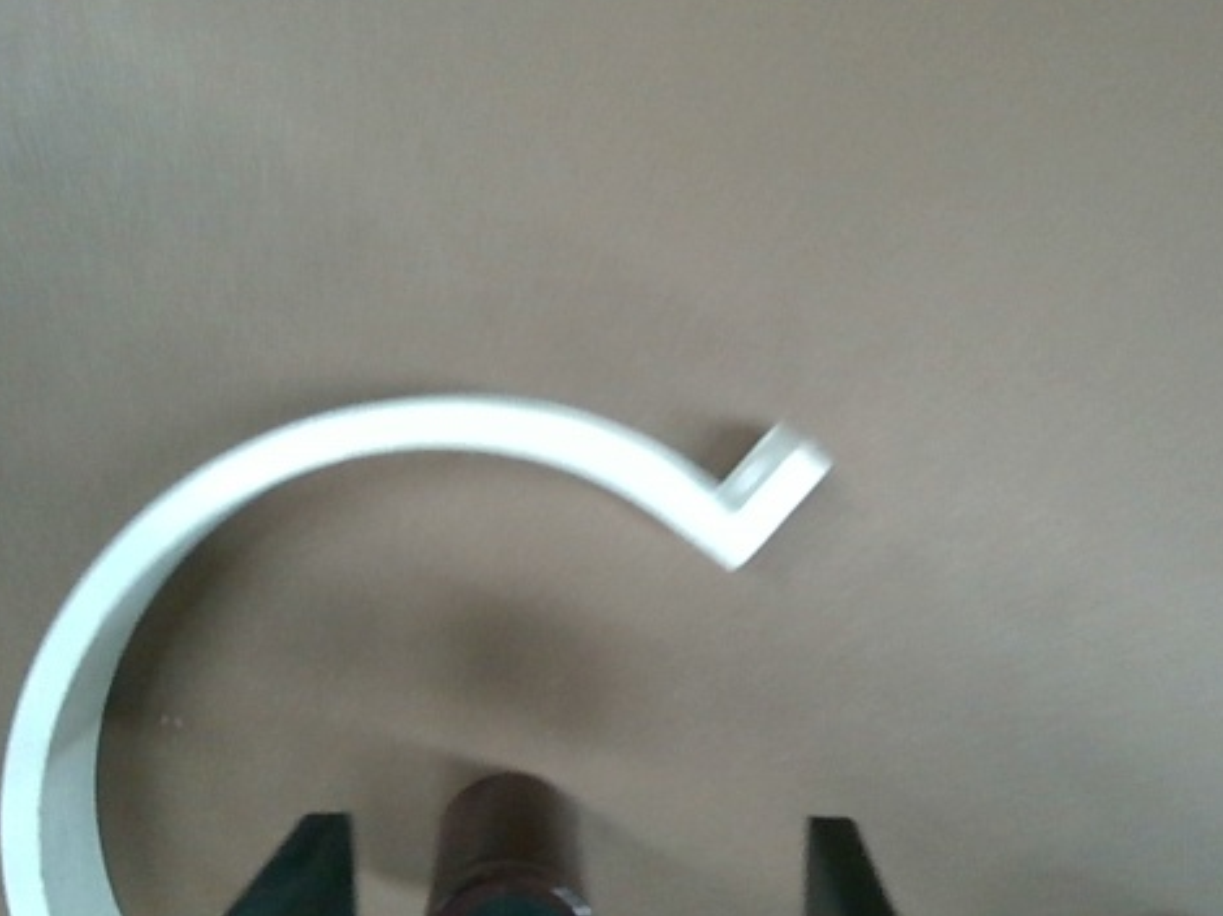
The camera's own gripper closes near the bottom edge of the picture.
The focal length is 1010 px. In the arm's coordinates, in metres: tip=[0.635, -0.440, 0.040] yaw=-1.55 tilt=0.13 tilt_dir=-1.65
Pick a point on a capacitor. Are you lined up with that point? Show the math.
Capacitor: at (508, 901)
Spot straight below the gripper: (576, 888)
Error right in the image ≈ -0.011 m
Error up in the image ≈ -0.001 m
Image right, in the arm's axes = (cos(yaw), sin(yaw)) = (cos(-1.55), sin(-1.55)) = (0.021, -1.000)
Image up, in the arm's axes = (-sin(yaw), cos(yaw)) = (1.000, 0.021)
Move = error right * image right + error up * image up = -0.011 * (0.021, -1.000) + (-0.001) * (1.000, 0.021) = (-0.001, 0.011) m
Target = tip + move = (0.635, -0.440) + (-0.001, 0.011) = (0.634, -0.429) m
Distance to move = sqrt((-0.001)^2 + 0.011^2) = 0.011 m
Lined up (within 0.02 m)? 0.011 < 0.02, so yes
